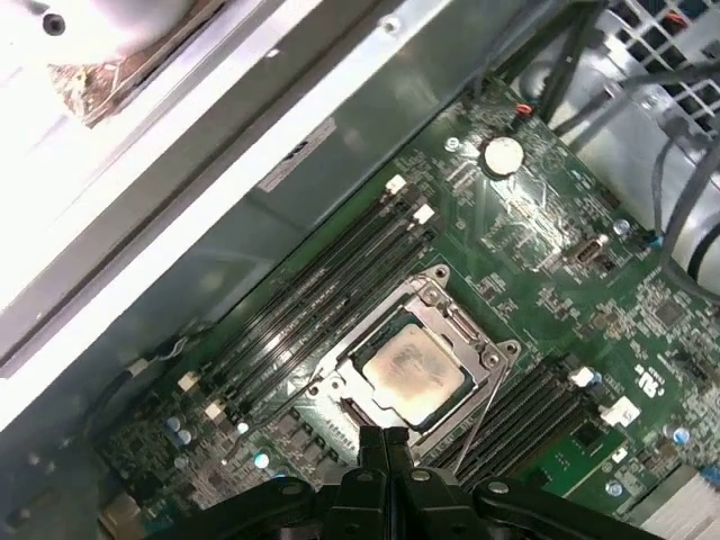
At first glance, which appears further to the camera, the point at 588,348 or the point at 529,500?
the point at 588,348

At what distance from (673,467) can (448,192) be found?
0.190 metres

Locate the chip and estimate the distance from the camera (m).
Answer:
[415,372], 0.233 m

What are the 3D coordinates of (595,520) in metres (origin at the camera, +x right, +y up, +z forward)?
(0.050, -0.052, 0.093)

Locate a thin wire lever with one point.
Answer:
[470,440]

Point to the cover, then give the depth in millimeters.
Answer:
[450, 321], 234 millimeters

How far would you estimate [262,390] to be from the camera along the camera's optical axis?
24.3 cm

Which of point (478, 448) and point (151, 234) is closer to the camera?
point (151, 234)

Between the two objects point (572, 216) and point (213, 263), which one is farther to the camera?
point (572, 216)

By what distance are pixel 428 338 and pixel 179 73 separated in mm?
217

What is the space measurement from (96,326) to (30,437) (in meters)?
0.107

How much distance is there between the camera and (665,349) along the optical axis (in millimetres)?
237

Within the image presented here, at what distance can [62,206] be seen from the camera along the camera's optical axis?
274mm

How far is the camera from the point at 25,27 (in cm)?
23.3

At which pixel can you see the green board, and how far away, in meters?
(540, 259), 0.239 meters

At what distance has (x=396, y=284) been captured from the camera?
241mm

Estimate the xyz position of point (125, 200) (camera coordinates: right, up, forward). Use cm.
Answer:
(-4.9, 1.6, 9.4)

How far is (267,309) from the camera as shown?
0.797ft

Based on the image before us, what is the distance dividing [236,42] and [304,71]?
212 mm

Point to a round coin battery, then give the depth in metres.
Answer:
(503, 153), 0.234 metres

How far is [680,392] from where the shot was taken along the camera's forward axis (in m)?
0.237

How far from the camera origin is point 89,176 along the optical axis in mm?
273
